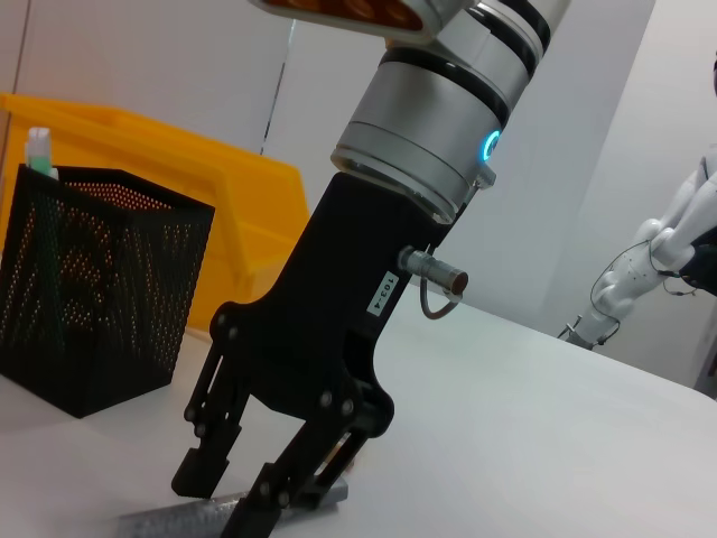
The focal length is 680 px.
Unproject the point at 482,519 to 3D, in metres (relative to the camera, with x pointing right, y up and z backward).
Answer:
(0.069, -0.130, -0.362)

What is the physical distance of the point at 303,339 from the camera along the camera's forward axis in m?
0.252

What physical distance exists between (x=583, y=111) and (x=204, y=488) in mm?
664

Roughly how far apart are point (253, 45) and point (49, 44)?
12.15 inches

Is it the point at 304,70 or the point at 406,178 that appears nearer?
the point at 406,178

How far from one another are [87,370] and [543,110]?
633 millimetres

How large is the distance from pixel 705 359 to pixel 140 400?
6.515 ft

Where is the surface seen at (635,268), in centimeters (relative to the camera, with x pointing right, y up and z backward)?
(79.1, 1.0, -191.4)

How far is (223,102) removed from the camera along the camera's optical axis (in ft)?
2.591

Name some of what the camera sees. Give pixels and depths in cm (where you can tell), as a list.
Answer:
- glue (39, 151): 33.8 cm
- black mesh pen holder (95, 286)
- knife (169, 521): 26.7 cm

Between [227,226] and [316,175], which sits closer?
[227,226]

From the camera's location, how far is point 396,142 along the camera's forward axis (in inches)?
9.73

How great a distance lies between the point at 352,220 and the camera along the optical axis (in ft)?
0.825

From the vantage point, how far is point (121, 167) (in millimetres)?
480

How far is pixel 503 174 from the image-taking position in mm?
827

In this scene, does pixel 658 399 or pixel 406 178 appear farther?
pixel 658 399

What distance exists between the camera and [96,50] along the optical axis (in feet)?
1.905

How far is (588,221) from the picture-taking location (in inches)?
97.12
